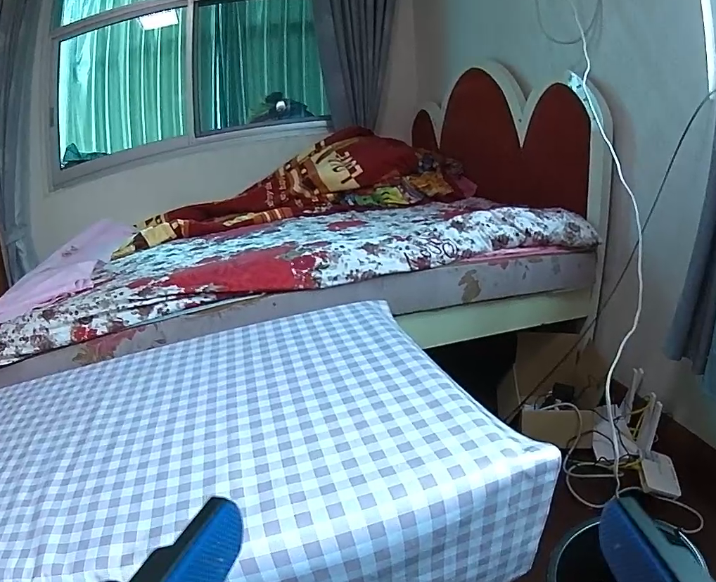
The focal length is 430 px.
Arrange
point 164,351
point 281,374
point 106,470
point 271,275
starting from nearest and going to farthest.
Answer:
point 106,470 → point 281,374 → point 164,351 → point 271,275

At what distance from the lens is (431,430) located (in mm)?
429

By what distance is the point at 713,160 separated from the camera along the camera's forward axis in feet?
1.99

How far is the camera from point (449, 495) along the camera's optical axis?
34.5cm

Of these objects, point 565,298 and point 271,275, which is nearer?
point 271,275

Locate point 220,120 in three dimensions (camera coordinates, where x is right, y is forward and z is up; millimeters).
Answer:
(-785, 2226, 982)

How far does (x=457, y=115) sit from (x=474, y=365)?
114.7 cm

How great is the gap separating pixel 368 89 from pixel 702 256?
76.07 inches

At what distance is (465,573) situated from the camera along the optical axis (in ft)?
1.27

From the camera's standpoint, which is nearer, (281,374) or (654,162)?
(281,374)

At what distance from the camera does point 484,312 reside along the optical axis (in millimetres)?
1043

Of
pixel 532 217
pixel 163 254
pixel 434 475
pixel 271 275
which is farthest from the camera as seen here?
pixel 163 254

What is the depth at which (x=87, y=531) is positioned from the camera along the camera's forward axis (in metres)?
0.32

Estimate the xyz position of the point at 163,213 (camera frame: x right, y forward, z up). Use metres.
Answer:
(-1.017, 2.083, 0.440)

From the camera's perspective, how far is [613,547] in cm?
8.0

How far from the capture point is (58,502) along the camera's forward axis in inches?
14.33

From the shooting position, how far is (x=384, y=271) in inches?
36.52

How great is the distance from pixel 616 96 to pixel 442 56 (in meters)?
1.17

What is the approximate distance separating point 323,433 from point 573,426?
2.552 ft

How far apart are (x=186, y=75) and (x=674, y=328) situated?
240.3cm

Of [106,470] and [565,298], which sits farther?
[565,298]

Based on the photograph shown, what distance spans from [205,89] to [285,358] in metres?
2.06

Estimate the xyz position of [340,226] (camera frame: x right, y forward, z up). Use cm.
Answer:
(-5.4, 129.6, 19.4)
